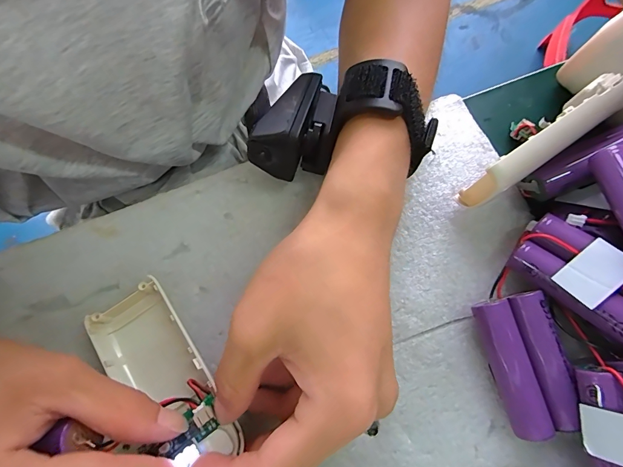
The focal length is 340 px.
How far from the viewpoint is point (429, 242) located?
0.203m

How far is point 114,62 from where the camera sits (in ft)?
0.641

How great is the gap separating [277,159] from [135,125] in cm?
11.0

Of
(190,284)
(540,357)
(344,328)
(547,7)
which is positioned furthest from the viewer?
(547,7)

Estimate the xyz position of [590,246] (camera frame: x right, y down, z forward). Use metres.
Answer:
(0.135, 0.006, 0.167)

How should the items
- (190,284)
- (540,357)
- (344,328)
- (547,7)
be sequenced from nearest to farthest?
(344,328)
(540,357)
(190,284)
(547,7)

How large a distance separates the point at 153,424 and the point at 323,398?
0.261ft

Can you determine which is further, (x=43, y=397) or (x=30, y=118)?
(x=30, y=118)

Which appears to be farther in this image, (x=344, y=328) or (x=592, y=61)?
(x=592, y=61)

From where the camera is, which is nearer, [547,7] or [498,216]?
[498,216]

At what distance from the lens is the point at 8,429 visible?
115 millimetres

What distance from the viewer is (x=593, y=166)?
17.5cm

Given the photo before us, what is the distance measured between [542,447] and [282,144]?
204 millimetres

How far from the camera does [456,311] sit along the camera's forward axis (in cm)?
19.1

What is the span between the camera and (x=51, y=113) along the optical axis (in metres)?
0.186

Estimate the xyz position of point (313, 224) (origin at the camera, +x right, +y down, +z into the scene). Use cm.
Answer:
(0.1, -0.4, 14.5)

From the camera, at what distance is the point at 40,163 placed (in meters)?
0.212

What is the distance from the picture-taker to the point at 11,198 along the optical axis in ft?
0.830

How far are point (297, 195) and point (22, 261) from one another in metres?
0.169

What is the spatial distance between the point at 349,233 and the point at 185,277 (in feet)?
0.368

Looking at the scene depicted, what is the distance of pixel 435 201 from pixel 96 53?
0.210m

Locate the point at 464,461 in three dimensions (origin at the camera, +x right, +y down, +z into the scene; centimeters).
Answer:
(7.8, 11.6, 17.5)

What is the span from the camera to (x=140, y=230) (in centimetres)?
21.0
